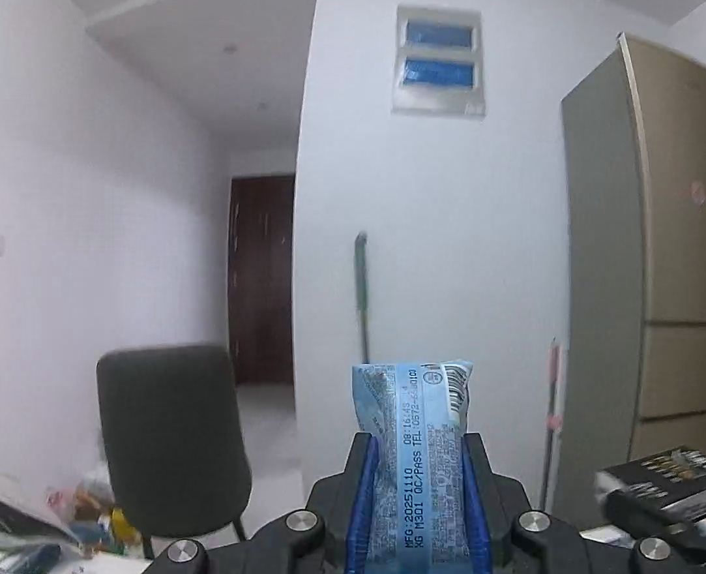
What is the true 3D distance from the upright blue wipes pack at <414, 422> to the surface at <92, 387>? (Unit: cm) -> 234.2
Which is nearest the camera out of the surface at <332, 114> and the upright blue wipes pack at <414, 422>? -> upright blue wipes pack at <414, 422>
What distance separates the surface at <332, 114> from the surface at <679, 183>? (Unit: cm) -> 112.8
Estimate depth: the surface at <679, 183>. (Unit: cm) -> 76.7
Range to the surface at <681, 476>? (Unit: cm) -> 12.7
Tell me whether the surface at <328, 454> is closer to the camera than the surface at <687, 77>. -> no
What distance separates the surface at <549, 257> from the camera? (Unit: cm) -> 129.1
